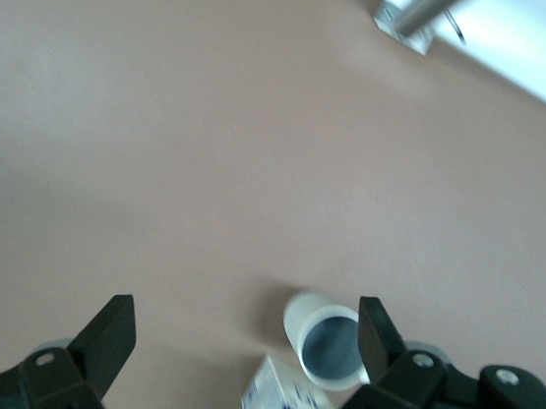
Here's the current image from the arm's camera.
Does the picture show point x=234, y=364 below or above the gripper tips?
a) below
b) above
a) below
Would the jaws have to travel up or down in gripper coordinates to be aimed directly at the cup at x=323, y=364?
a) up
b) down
b) down
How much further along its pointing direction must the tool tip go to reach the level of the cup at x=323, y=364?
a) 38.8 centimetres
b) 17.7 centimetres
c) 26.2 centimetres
c) 26.2 centimetres
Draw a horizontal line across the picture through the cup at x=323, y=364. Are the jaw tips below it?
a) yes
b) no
b) no
